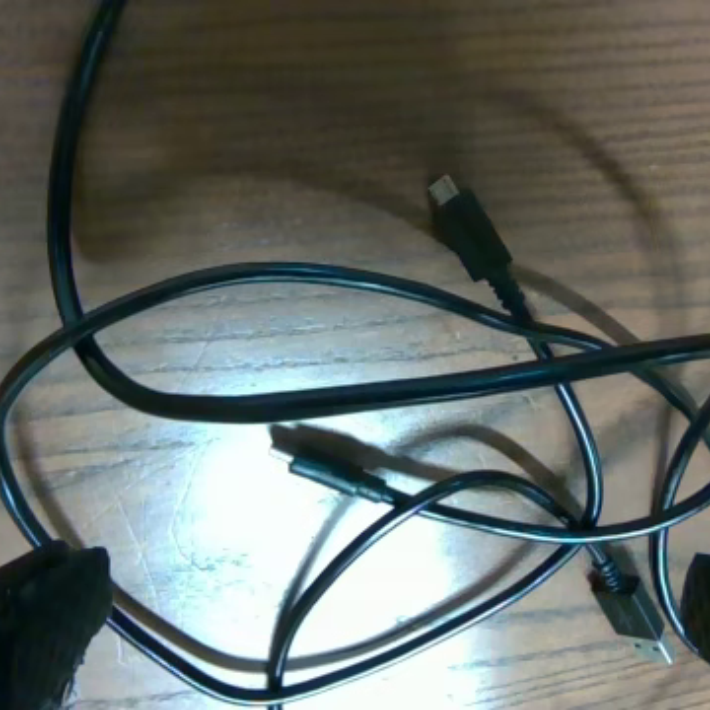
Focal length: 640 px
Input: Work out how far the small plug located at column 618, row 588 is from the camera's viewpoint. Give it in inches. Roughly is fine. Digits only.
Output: 8
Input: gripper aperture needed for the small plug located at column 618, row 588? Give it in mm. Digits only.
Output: 15
